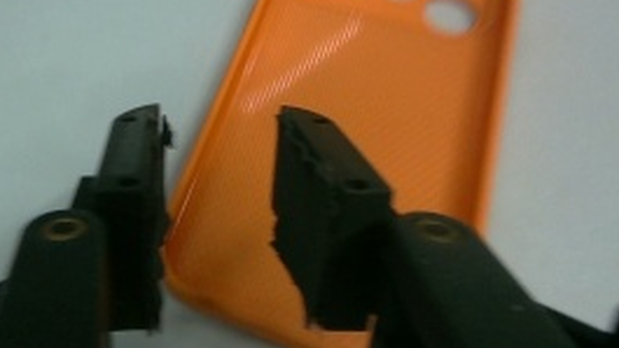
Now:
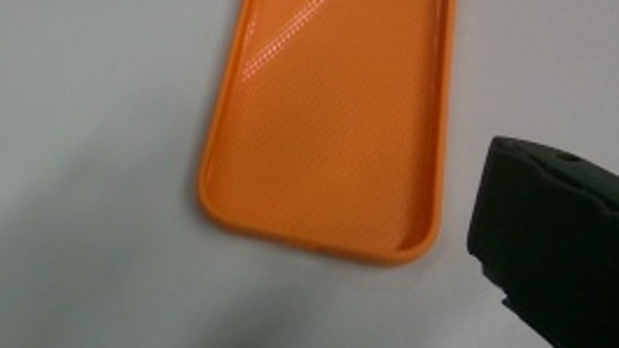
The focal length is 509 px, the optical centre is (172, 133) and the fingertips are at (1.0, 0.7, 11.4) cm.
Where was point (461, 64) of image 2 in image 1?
[509, 131]
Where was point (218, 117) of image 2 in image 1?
[198, 158]
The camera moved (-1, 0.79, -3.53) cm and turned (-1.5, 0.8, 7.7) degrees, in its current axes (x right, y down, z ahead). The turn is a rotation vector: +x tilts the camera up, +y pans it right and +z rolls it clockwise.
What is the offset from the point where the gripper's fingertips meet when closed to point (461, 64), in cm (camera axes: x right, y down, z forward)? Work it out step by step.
Match in image 1: (509, 131)
Lens distortion: small
Without the rotation = (509, 131) rotated by (1.5, -0.8, -7.7) degrees = (495, 73)
Parallax in x = 495 - 461 = 34 px
Pixels from centre = 495 - 172 = 323 px
Depth = (focal length · move right - pixels from centre · move ahead) / parallax = (509 · (-1) - 323 · (-3.53)) / 34 = (-509 - (-1140.19)) / 34 = 631.19 / 34 = 18.6 cm
Right of the camera = (x - centre x) · depth / focal length = (461 - 172) · 18.6 / 509 = 10.6 cm
Down from the camera = (y - centre y) · depth / focal length = (64 - 133) · 18.6 / 509 = -2.5 cm
Offset = (right, down, depth) - fingertips = (10.6, -2.5, 18.6) - (1.0, 0.7, 11.4) = (9.6, -3.2, 7.2) cm
Would the fingertips close on that exact spot? no
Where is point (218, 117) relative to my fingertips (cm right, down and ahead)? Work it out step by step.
Match in image 1: (198, 158)
Lens distortion: small
Without the rotation = (198, 158) rotated by (1.5, -0.8, -7.7) degrees = (193, 141)
Parallax in x = 193 - 218 = -25 px
Pixels from centre = 193 - 172 = 21 px
Depth = (focal length · move right - pixels from centre · move ahead) / parallax = (509 · (-1) - 21 · (-3.53)) / (-25) = (-509 - (-74.13)) / (-25) = -434.87 / (-25) = 17.4 cm
Right of the camera = (x - centre x) · depth / focal length = (218 - 172) · 17.4 / 509 = 1.6 cm
Down from the camera = (y - centre y) · depth / focal length = (117 - 133) · 17.4 / 509 = -0.5 cm
Offset = (right, down, depth) - fingertips = (1.6, -0.5, 17.4) - (1.0, 0.7, 11.4) = (0.6, -1.2, 6.0) cm
Would the fingertips close on that exact spot? no
